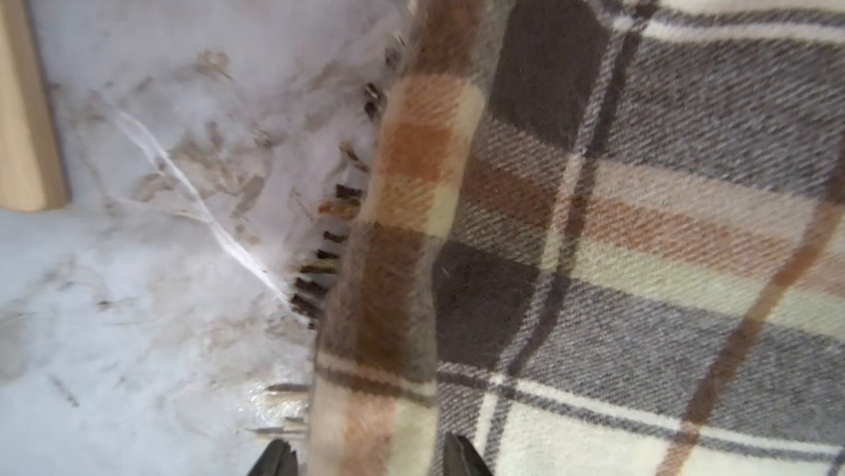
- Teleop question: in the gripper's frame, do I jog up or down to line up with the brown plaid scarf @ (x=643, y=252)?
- The gripper should go up.
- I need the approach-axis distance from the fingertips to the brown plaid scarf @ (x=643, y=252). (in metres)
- Close to 0.051 metres.
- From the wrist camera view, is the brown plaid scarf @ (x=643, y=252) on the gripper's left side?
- No
